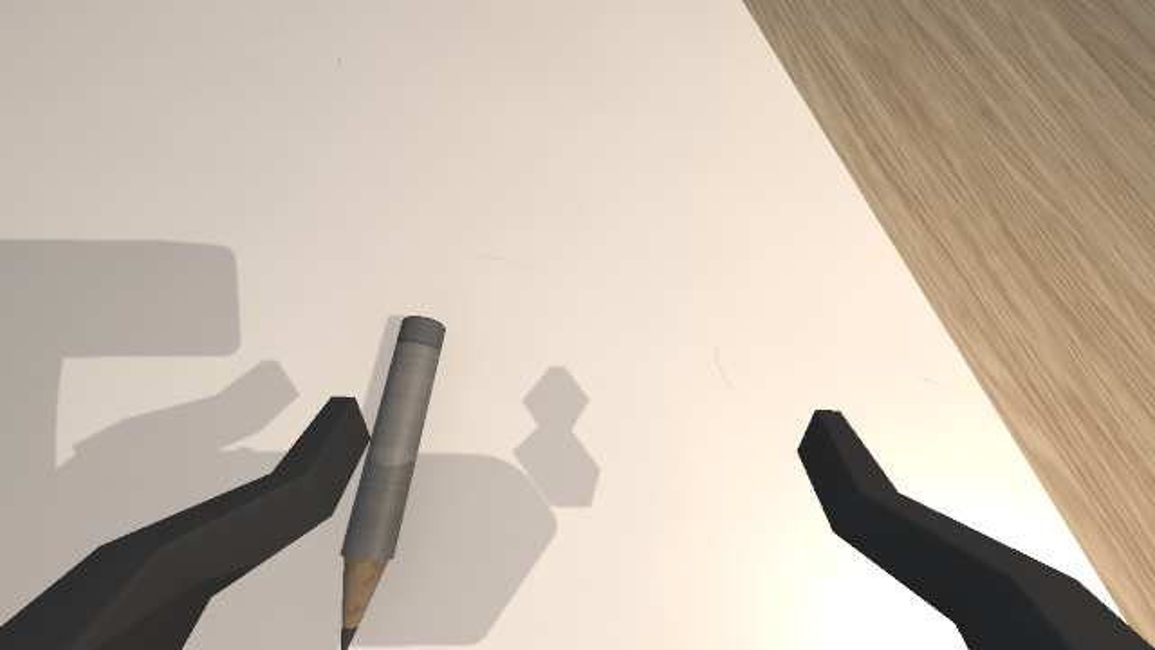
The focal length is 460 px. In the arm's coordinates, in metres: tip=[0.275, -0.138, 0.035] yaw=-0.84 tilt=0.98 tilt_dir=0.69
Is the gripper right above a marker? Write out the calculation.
Marker: at (388, 466)
Going straight down, the gripper lands at: (570, 451)
Offset right in the picture ≈ -0.056 m
Offset up in the picture ≈ -0.007 m
Picture right, in the arm's axes = (cos(yaw), sin(yaw)) = (cos(-0.84), sin(-0.84)) = (0.667, -0.745)
Picture up, in the arm's axes = (-sin(yaw), cos(yaw)) = (0.745, 0.667)
Move = offset right × picture right + offset up × picture up = -0.056 × (0.667, -0.745) + (-0.007) × (0.745, 0.667) = (-0.043, 0.037) m
Goal = tip + move = (0.275, -0.138) + (-0.043, 0.037) = (0.232, -0.101) m
Length of the move = √((-0.043)² + 0.037²) = 0.057 m
Lined up (within 0.02 m)? 0.057 ≥ 0.02, so no
